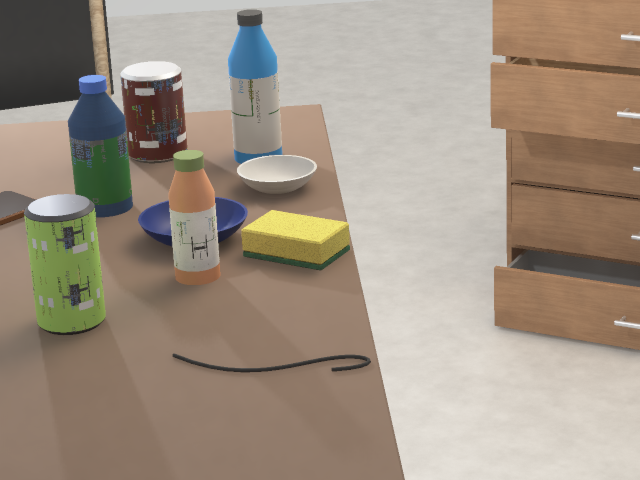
What's the distance from my viewpoint to the sponge at x=295, y=239? 1.7 m
What's the range from the camera to the point at x=242, y=266? 1.8 m
Is it more than 0.9 m from the camera to the bottle at x=100, y=149? (yes/no) yes
Is the separation between the point at x=41, y=320 and the camera under 0.65 m? (yes/no) no
Taking depth into account, what's the distance between the sponge at x=295, y=239 and the point at x=142, y=35? 4.4 m
Taking the point at x=199, y=158 as the reference, how far behind it is the bowl at x=277, y=173 in depth? 0.3 m
I want to know how far the bottle at x=100, y=149 is from the bowl at x=277, y=173. 0.2 m
How far is the point at x=74, y=413 from me, looking through this camera? 1.5 m
